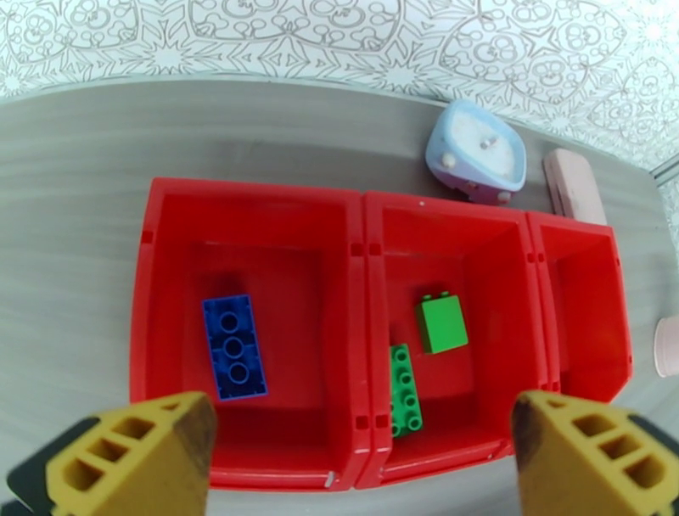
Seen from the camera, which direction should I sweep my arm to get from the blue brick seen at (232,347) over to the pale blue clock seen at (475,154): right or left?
right
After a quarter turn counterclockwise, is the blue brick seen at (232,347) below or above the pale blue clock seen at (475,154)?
below
